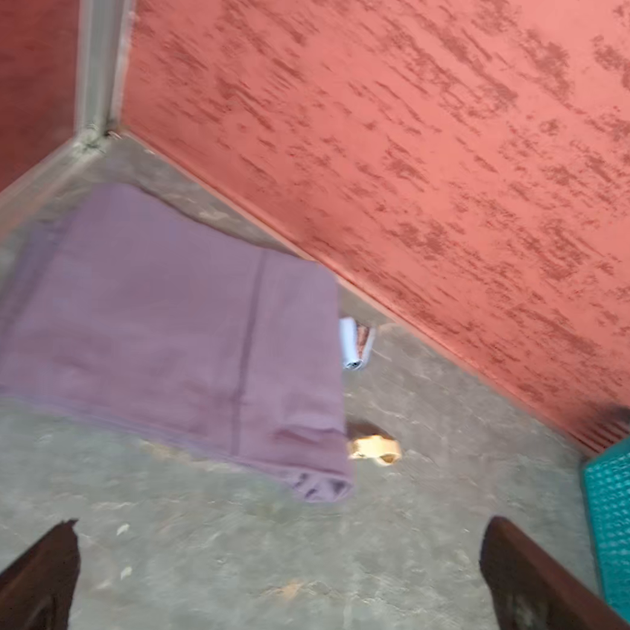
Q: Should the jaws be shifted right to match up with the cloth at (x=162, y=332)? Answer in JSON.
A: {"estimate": false}
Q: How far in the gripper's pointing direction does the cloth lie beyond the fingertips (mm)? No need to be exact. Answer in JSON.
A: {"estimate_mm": 311}
